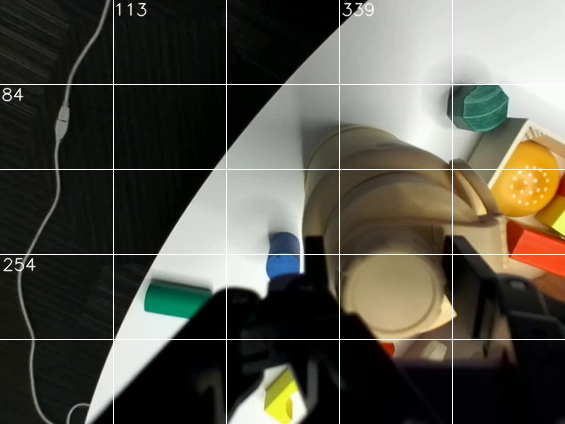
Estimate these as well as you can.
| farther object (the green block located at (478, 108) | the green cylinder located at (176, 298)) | the green cylinder |
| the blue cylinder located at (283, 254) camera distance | 37.4 centimetres |
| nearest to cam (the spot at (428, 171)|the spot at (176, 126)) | the spot at (428, 171) |
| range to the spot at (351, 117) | 40.1 centimetres |
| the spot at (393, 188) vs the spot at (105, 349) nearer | the spot at (393, 188) |
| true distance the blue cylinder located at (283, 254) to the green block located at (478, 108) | 20.3 centimetres |
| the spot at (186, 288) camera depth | 43.6 centimetres |
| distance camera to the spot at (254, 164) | 41.5 centimetres |
